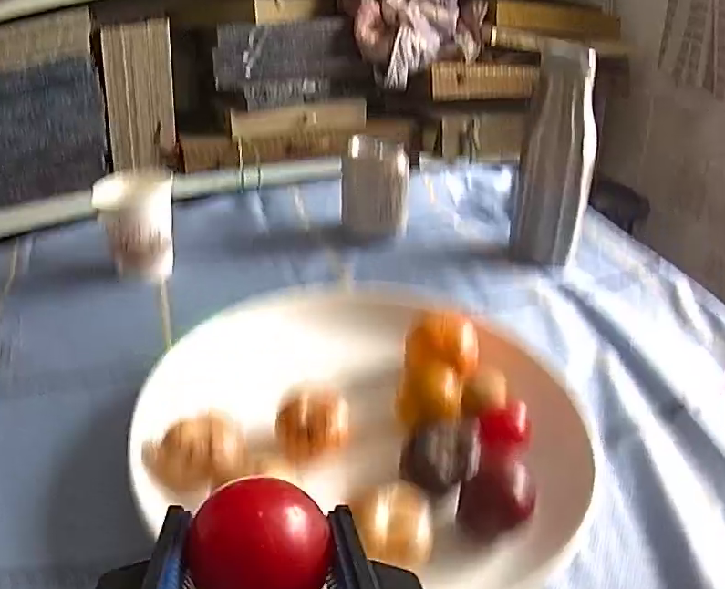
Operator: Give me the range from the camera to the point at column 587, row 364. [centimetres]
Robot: 40.4 centimetres.
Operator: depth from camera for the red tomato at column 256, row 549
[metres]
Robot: 0.092 metres.
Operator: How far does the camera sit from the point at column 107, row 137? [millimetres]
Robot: 1217 millimetres.
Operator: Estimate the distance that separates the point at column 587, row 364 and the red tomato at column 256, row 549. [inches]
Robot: 14.4 inches.
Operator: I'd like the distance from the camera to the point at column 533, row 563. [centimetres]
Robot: 23.2 centimetres.
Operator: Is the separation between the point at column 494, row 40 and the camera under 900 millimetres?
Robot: No.
